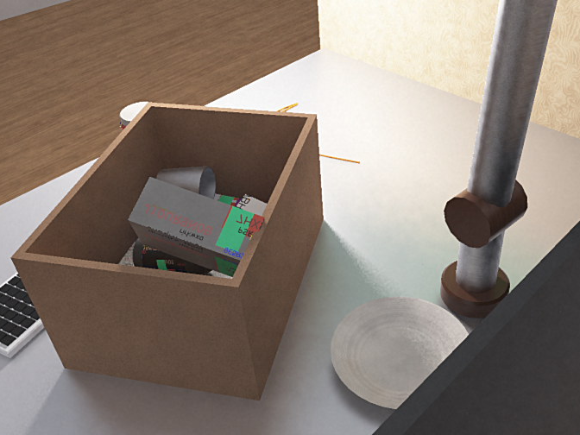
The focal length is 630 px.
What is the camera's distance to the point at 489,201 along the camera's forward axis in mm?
830

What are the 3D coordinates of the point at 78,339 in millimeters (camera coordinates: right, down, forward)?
(-291, 168, 887)

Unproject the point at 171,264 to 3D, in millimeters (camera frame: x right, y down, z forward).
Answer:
(-168, 67, 910)

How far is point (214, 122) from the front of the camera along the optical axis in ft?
3.536

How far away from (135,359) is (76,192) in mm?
249

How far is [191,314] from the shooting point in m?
0.787

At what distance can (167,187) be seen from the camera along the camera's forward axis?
828 mm

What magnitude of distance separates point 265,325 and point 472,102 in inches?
33.85

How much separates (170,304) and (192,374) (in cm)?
13.7

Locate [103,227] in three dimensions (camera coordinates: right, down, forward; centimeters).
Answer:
(-28.5, 1.5, 98.5)

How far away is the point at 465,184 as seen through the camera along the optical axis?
1.212m

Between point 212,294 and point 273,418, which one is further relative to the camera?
point 273,418

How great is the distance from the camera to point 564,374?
96.5 cm

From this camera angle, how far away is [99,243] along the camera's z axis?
0.980m

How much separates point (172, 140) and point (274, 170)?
188 millimetres

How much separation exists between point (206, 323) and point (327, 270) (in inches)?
12.51

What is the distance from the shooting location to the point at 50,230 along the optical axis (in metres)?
0.860

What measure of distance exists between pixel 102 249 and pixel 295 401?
0.380 metres

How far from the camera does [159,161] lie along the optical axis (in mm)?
1141
